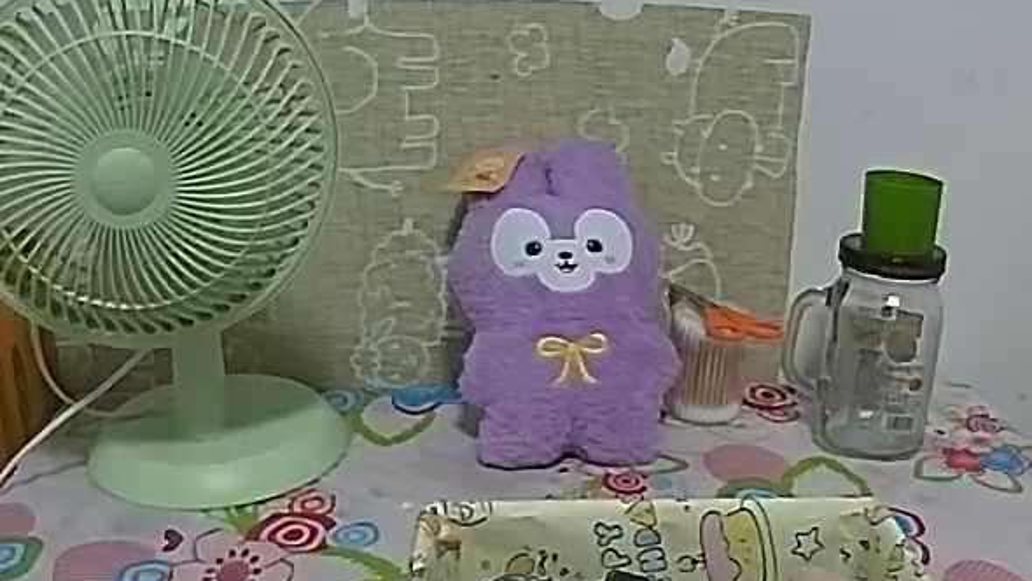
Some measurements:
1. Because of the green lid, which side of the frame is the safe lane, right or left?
Left
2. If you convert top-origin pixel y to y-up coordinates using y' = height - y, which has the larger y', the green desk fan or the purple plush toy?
The green desk fan
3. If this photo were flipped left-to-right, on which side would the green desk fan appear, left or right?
Right
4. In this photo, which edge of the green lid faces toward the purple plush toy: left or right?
Left
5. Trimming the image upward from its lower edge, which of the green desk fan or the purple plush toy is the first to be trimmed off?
The purple plush toy
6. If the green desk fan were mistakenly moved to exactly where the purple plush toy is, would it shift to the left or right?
Right
